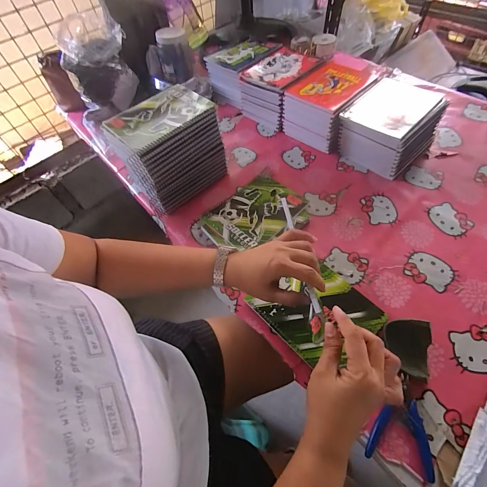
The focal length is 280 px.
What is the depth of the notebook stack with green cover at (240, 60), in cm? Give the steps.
Edge pixels: (275, 43), (233, 105)
Actual size: about 24.4 cm
Apparent size = sqrt((275 - 233)^2 + (105 - 43)^2) = 75 px
Depth = focal length * actual size / apparent size = 280 * 24.4 / 75 = 91.1 cm
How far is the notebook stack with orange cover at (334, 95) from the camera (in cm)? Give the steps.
Edge pixels: (350, 55), (298, 140)
Actual size: about 27.0 cm
Apparent size = sqrt((350 - 298)^2 + (140 - 55)^2) = 100 px
Depth = focal length * actual size / apparent size = 280 * 27.0 / 100 = 75.6 cm
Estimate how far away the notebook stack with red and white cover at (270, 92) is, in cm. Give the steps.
Edge pixels: (292, 50), (249, 119)
Actual size: about 24.2 cm
Apparent size = sqrt((292 - 249)^2 + (119 - 50)^2) = 81 px
Depth = focal length * actual size / apparent size = 280 * 24.2 / 81 = 83.7 cm
